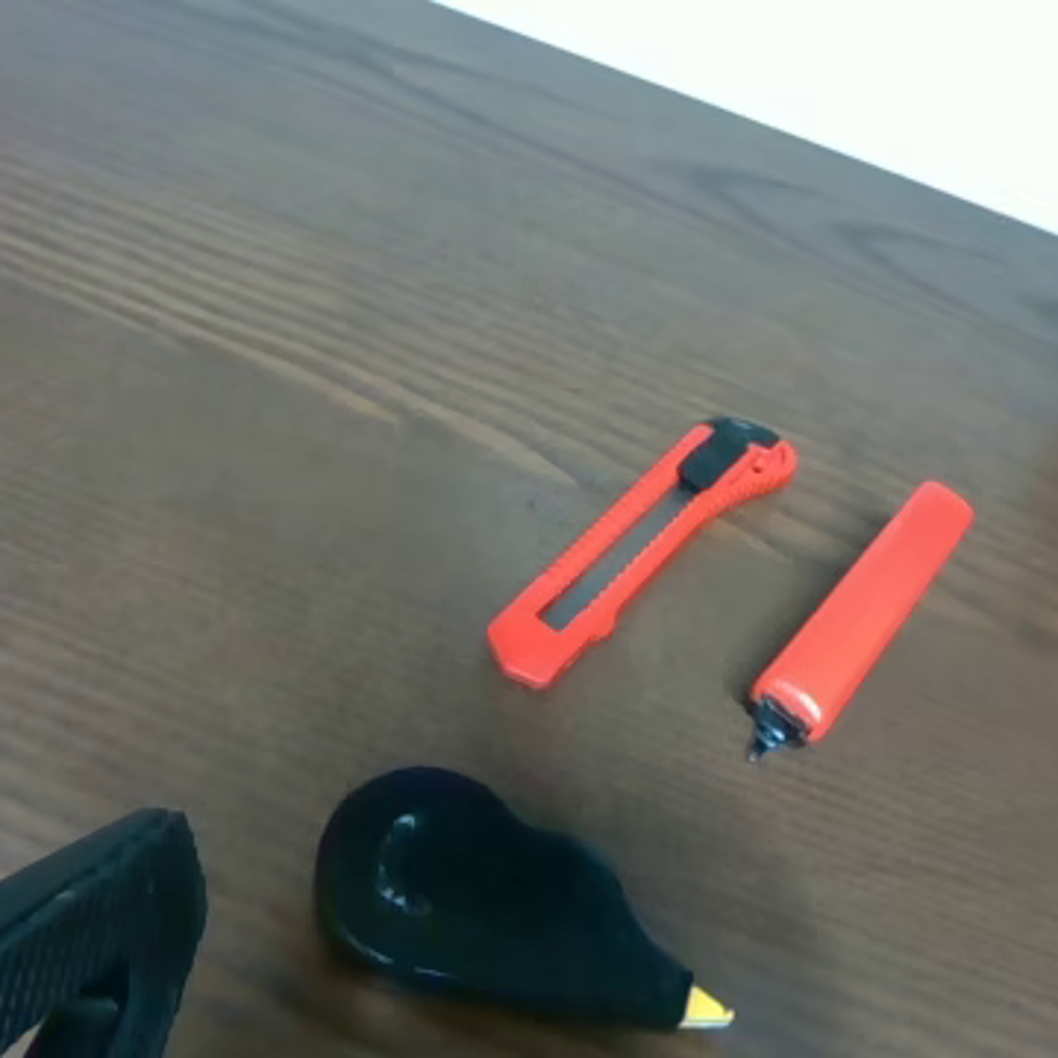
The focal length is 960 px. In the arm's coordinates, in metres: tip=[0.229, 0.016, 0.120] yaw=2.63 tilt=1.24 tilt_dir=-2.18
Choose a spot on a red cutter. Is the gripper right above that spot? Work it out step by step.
Red cutter: at (730, 459)
Spot straight below the gripper: below the image
Offset right in the image ≈ 0.064 m
Offset up in the image ≈ 0.202 m
Image right, in the arm's axes = (cos(yaw), sin(yaw)) = (cos(2.63), sin(2.63)) = (-0.872, 0.490)
Image up, in the arm's axes = (-sin(yaw), cos(yaw)) = (-0.490, -0.872)
Move = offset right * image right + offset up * image up = 0.064 * (-0.872, 0.490) + 0.202 * (-0.490, -0.872) = (-0.155, -0.145) m
Target = tip + move = (0.229, 0.016) + (-0.155, -0.145) = (0.074, -0.129) m
Distance to move = sqrt((-0.155)^2 + (-0.145)^2) = 0.212 m
Lined up (within 0.02 m)? 0.212 >= 0.02, so no
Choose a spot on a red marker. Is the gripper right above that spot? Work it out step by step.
Red marker: at (815, 674)
Spot straight below the gripper: below the image
Offset right in the image ≈ 0.079 m
Offset up in the image ≈ 0.109 m
Image right, in the arm's axes = (cos(yaw), sin(yaw)) = (cos(2.63), sin(2.63)) = (-0.872, 0.490)
Image up, in the arm's axes = (-sin(yaw), cos(yaw)) = (-0.490, -0.872)
Move = offset right * image right + offset up * image up = 0.079 * (-0.872, 0.490) + 0.109 * (-0.490, -0.872) = (-0.122, -0.056) m
Target = tip + move = (0.229, 0.016) + (-0.122, -0.056) = (0.107, -0.040) m
Distance to move = sqrt((-0.122)^2 + (-0.056)^2) = 0.134 m
Lined up (within 0.02 m)? 0.134 >= 0.02, so no
